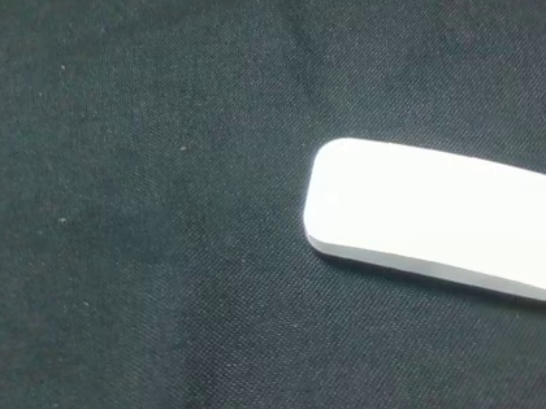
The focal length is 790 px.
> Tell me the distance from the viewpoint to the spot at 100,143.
0.429 m.
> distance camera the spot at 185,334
Maybe 0.377 m.
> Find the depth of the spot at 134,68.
Somewhere near 0.455 m.
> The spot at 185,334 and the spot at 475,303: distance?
Straight line: 0.141 m.
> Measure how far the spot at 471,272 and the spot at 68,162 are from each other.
Approximately 0.215 m.
